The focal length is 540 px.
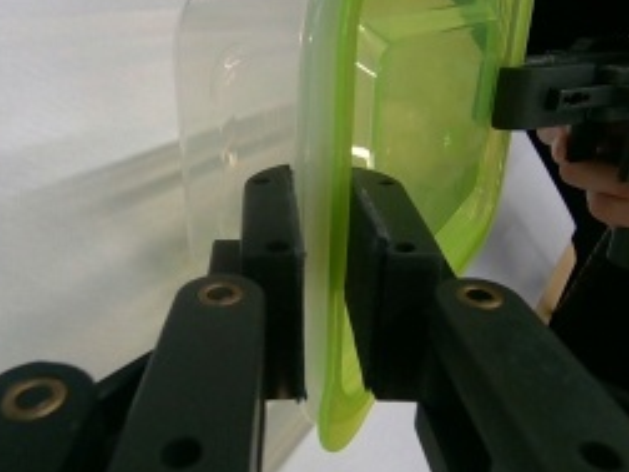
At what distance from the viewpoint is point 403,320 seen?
8.5 centimetres

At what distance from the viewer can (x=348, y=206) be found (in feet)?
0.343

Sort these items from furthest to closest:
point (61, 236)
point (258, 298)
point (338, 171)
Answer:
1. point (61, 236)
2. point (338, 171)
3. point (258, 298)

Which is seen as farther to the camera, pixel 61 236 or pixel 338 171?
pixel 61 236

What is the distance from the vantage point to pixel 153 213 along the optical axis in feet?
0.534

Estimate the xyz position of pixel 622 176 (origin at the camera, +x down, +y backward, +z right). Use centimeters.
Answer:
(-2.7, -24.5, 13.5)

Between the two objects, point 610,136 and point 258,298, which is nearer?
point 258,298

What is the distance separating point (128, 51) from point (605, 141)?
21.3cm

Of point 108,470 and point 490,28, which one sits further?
point 490,28

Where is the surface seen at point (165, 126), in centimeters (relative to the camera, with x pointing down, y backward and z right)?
(-3.7, -17.9, -5.0)

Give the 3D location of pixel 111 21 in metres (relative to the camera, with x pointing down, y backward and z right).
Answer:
(-0.073, -0.179, -0.069)

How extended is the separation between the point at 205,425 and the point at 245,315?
0.063ft

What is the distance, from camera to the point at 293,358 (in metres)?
0.086

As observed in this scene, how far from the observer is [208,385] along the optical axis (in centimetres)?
5.9

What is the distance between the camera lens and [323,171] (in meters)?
0.102

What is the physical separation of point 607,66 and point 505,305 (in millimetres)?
182

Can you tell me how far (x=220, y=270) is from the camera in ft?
0.290

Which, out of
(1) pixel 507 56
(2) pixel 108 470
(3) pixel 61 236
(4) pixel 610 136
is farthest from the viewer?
(4) pixel 610 136

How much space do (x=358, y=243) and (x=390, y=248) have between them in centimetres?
1.5

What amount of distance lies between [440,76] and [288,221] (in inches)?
4.90

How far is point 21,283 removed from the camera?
127 mm

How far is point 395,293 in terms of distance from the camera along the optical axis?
0.275 feet

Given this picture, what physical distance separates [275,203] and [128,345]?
0.069 m
